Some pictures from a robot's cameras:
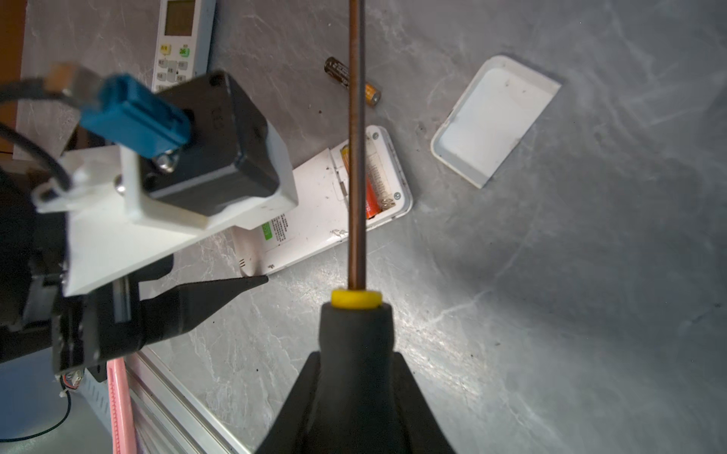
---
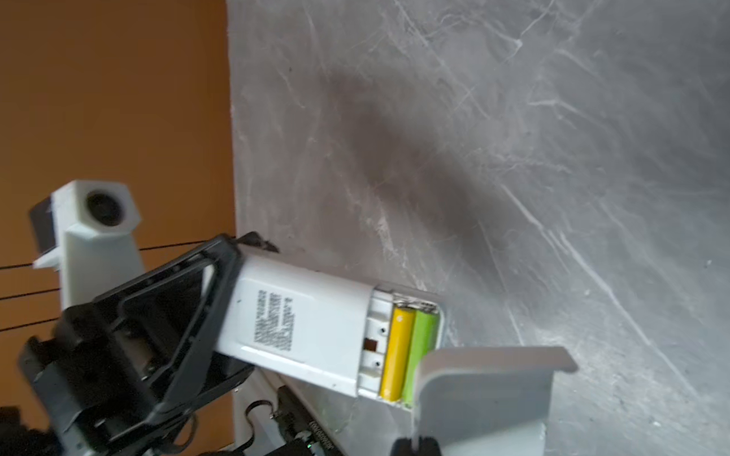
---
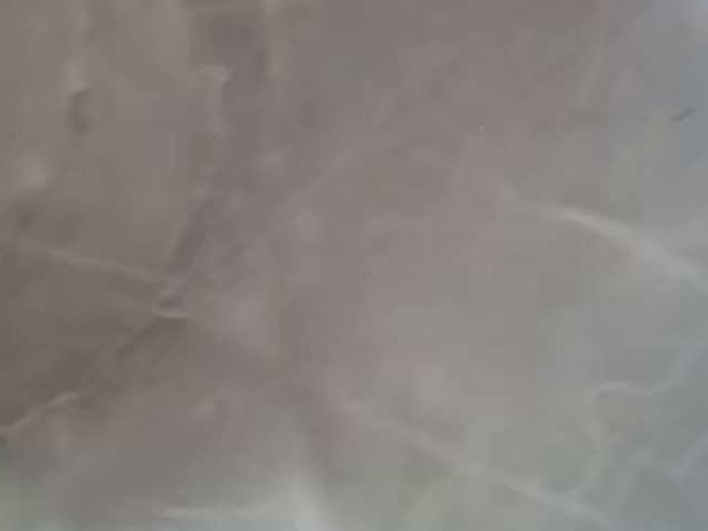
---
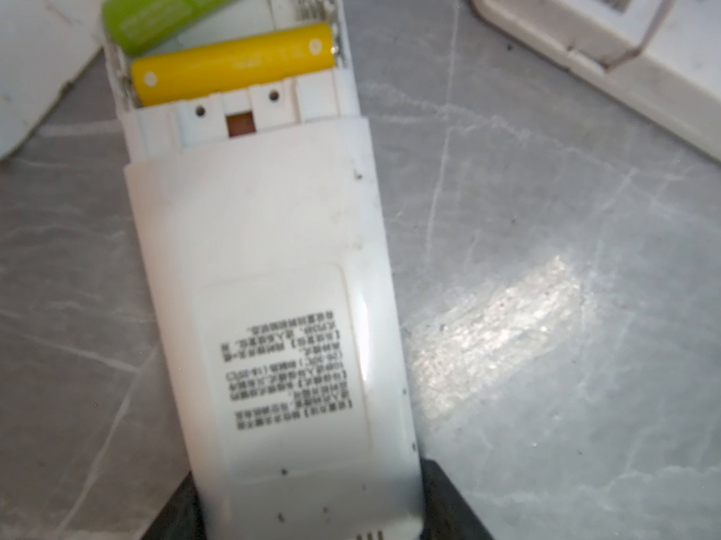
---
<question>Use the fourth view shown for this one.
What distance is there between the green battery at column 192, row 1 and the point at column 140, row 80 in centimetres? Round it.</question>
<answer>That's roughly 2 centimetres.</answer>
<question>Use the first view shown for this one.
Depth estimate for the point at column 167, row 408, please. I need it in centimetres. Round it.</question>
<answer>About 27 centimetres.</answer>
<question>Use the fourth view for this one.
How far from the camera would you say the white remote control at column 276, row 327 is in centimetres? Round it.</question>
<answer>7 centimetres.</answer>
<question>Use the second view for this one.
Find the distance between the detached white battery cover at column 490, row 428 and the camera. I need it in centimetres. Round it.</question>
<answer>I'd say 9 centimetres.</answer>
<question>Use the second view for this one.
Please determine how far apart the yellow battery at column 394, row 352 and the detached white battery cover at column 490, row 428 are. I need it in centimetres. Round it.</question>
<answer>My estimate is 8 centimetres.</answer>
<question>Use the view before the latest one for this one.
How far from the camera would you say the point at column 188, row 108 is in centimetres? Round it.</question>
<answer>Roughly 13 centimetres from the viewpoint.</answer>
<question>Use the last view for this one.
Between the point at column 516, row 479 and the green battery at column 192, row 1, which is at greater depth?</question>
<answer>It would be the point at column 516, row 479.</answer>
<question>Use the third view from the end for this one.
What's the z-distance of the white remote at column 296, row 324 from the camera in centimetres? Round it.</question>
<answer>19 centimetres, roughly.</answer>
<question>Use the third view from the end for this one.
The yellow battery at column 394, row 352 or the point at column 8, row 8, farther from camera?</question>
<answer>The farther one is the point at column 8, row 8.</answer>
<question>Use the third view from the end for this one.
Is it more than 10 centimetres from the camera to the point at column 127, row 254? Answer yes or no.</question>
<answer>yes</answer>
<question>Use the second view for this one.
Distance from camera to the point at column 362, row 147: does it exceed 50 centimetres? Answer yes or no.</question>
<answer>no</answer>
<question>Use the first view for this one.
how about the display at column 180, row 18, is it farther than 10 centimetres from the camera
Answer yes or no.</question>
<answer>yes</answer>
